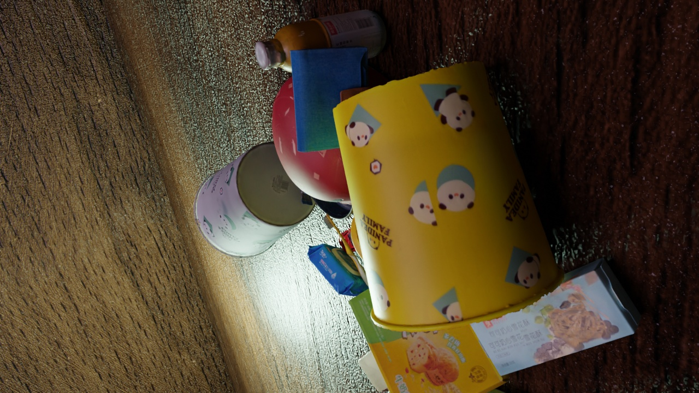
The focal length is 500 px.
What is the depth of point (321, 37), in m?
0.657
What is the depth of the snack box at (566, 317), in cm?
58.2
